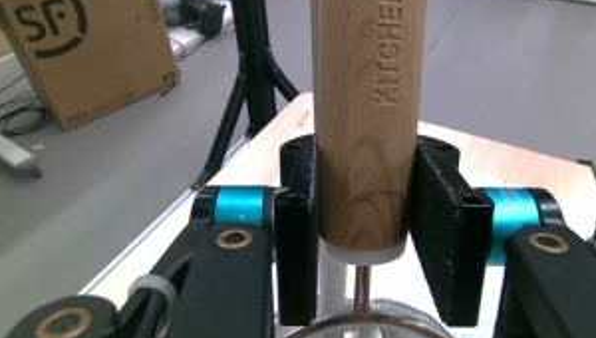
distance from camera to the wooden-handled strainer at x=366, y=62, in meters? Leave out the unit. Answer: 0.083
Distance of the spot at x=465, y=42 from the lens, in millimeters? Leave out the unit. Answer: 2130
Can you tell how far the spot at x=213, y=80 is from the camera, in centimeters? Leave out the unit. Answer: 199.0
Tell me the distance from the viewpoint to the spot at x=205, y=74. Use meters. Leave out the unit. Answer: 2.035
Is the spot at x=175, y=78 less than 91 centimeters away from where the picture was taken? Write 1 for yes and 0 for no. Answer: 0
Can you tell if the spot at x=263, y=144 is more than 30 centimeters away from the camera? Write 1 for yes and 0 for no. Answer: 1
